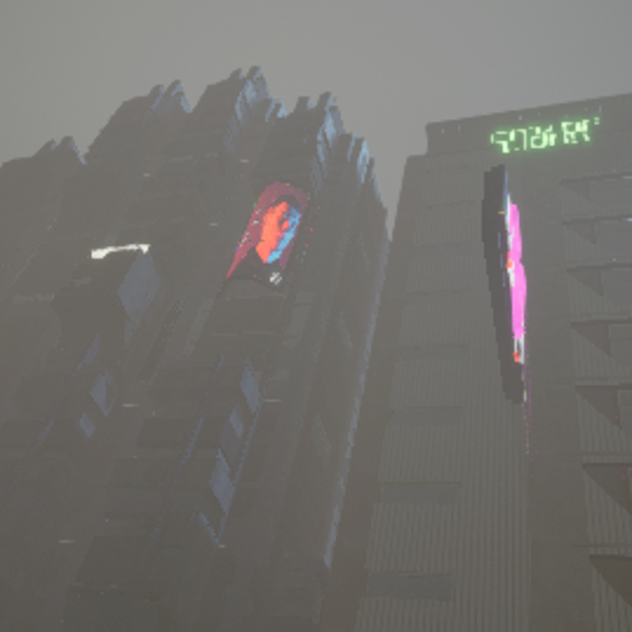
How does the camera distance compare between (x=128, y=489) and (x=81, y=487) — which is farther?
(x=81, y=487)

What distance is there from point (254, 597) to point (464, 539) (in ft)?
42.9

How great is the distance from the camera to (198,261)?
7088 cm

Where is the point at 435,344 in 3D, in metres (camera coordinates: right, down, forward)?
(8.61, 2.07, 54.69)

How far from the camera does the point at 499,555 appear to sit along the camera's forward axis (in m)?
41.3

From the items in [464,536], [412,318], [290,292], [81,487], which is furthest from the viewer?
[290,292]

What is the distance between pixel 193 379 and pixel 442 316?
19056 millimetres

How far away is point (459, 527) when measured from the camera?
43142mm

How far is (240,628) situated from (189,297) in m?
31.8

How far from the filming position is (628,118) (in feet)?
230

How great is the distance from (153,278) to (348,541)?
96.7 feet

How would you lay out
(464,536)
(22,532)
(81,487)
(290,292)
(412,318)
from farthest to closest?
1. (290,292)
2. (412,318)
3. (81,487)
4. (22,532)
5. (464,536)

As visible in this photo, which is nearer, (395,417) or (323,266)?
(395,417)

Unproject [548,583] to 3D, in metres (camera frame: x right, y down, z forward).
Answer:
(12.05, 13.94, 39.42)

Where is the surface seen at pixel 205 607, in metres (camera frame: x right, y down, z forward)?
(-6.44, 16.93, 43.34)

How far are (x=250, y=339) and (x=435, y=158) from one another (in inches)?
1107

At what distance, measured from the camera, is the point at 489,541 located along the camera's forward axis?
138 ft

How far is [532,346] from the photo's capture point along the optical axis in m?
52.1

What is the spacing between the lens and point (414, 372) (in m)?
53.1

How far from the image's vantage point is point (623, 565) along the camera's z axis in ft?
130

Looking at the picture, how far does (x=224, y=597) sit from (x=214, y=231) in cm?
3976

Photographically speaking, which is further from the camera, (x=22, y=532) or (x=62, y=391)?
(x=62, y=391)

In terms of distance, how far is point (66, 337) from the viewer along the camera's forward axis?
204ft
